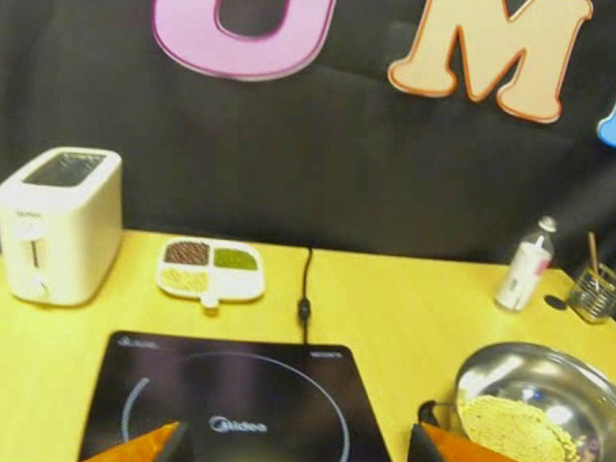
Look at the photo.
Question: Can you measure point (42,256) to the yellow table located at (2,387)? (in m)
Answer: 0.185

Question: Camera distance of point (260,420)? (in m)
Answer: 0.357

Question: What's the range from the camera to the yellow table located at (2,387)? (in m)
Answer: 0.338

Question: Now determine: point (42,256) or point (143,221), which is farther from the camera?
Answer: point (143,221)

